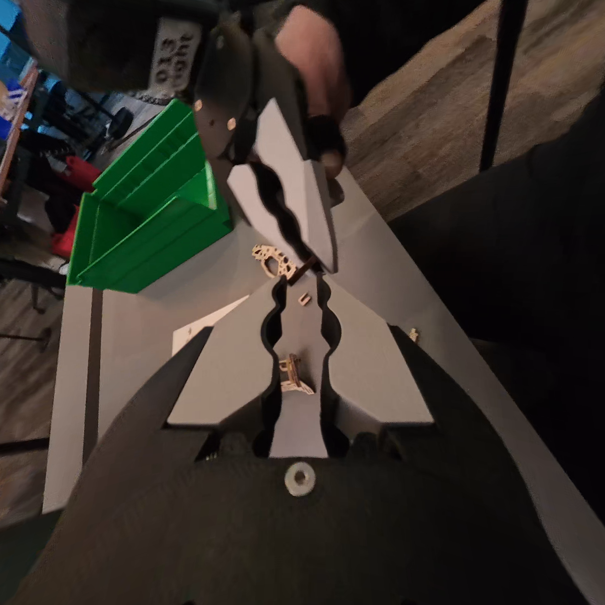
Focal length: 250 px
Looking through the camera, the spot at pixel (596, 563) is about 6in away.
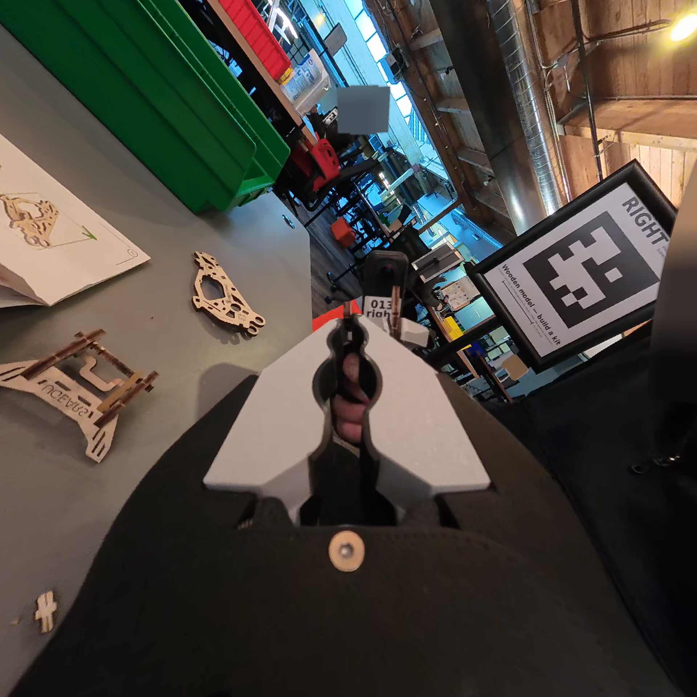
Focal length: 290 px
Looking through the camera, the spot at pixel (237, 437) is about 3in away.
